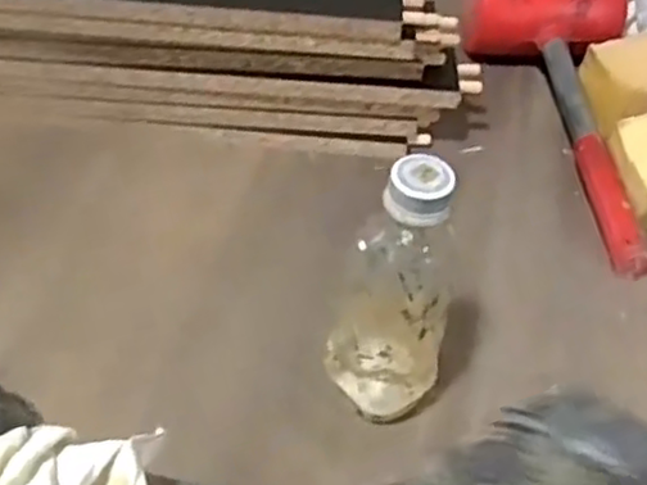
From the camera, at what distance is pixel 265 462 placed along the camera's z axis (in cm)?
44.0

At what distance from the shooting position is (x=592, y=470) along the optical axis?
0.616 feet

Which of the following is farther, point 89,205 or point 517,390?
point 89,205

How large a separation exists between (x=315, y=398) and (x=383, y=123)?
0.238 meters

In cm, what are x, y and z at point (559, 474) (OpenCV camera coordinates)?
(5.3, 5.2, 18.9)

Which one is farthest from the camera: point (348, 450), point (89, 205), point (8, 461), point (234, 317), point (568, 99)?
point (568, 99)

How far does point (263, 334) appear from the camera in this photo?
50.3cm

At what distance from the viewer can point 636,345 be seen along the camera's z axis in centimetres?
52.1

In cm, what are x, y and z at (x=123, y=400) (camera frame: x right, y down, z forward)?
(-11.2, 8.9, 46.7)

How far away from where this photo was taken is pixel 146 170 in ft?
1.997

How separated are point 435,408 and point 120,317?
0.200m

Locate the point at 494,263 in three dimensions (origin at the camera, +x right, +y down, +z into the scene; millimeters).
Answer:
(114, 14, 557)

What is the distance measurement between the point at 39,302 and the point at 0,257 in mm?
45

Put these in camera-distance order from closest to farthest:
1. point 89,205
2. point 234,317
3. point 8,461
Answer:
1. point 8,461
2. point 234,317
3. point 89,205

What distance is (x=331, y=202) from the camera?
1.910ft

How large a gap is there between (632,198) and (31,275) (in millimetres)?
402

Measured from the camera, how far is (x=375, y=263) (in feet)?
1.318

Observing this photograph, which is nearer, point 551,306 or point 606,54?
point 551,306

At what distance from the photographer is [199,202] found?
0.601 meters

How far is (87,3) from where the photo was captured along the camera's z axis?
1.812 feet

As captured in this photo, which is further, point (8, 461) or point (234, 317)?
point (234, 317)

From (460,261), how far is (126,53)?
269 millimetres

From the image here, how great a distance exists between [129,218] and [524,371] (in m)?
0.285
